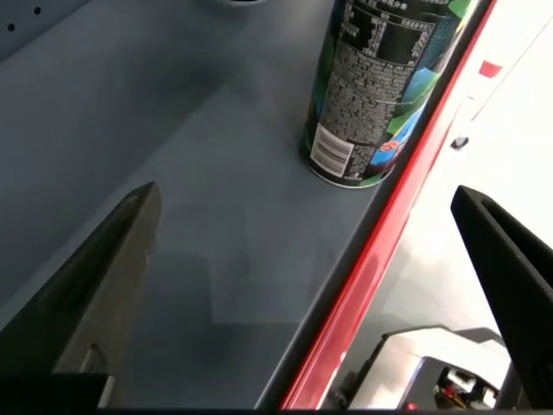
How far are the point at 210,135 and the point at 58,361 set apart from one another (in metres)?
0.215

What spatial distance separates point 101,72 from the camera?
0.965ft

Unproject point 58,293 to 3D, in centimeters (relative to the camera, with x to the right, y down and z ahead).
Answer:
(-4.7, 1.9, 8.2)

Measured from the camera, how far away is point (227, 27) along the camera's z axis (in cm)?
32.9

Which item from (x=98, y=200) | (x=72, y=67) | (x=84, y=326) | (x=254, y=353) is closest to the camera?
(x=84, y=326)

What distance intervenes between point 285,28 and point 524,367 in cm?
31.4

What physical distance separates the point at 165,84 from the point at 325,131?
0.141 meters

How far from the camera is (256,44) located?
31.8 cm

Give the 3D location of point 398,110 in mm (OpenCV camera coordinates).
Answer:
(61, -48, 188)

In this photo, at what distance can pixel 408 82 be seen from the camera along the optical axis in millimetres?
176

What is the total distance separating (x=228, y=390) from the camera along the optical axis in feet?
0.613

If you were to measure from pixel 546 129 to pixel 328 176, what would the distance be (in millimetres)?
1507

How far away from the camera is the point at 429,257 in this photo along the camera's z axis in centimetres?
111.2

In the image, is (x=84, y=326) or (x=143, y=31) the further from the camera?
(x=143, y=31)

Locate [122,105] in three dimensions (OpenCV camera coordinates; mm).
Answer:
(-112, -74, 278)

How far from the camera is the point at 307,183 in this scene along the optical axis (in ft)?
0.823

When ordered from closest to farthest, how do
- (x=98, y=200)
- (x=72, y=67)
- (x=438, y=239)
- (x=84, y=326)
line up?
(x=84, y=326), (x=98, y=200), (x=72, y=67), (x=438, y=239)

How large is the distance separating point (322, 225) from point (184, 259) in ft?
0.280

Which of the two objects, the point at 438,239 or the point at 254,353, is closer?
the point at 254,353

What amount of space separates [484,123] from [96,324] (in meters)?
1.610

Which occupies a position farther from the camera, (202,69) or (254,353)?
(202,69)

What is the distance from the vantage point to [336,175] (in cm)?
24.4

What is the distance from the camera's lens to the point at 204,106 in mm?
281
